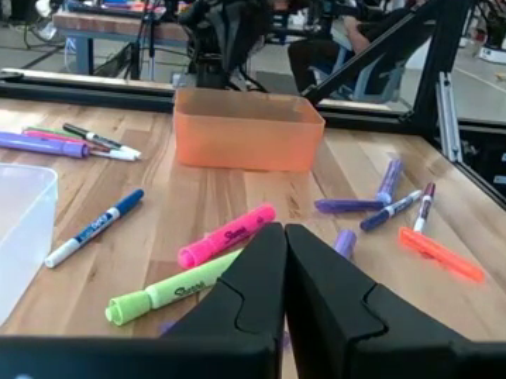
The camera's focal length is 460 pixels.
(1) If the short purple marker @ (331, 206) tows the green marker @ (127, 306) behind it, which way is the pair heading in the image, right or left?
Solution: right
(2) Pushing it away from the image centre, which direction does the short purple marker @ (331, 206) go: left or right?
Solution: right
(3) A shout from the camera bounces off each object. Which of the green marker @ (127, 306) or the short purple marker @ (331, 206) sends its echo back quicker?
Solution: the green marker
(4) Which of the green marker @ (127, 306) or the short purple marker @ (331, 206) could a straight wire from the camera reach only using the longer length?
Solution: the short purple marker
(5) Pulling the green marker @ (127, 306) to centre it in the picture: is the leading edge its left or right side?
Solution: right
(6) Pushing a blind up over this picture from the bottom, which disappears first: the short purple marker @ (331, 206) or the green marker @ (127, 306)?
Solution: the green marker
